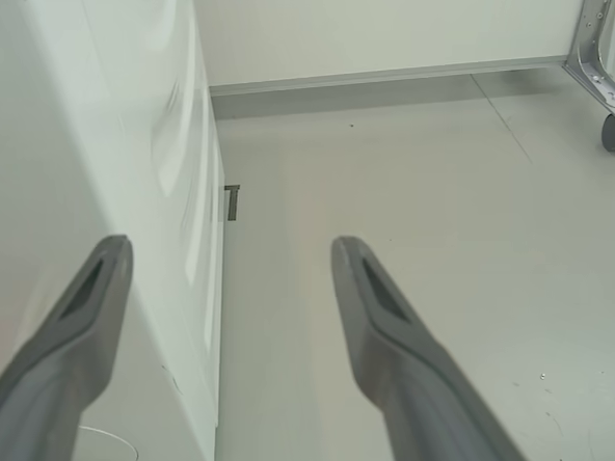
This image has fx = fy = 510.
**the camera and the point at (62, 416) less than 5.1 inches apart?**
yep

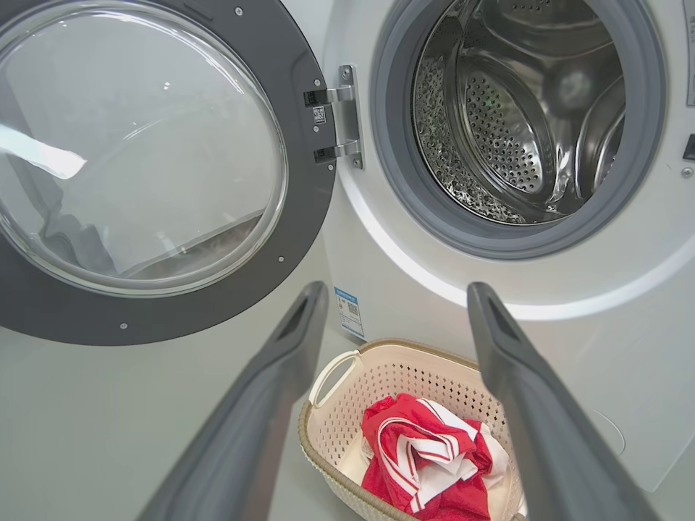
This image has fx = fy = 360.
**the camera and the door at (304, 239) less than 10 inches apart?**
nope

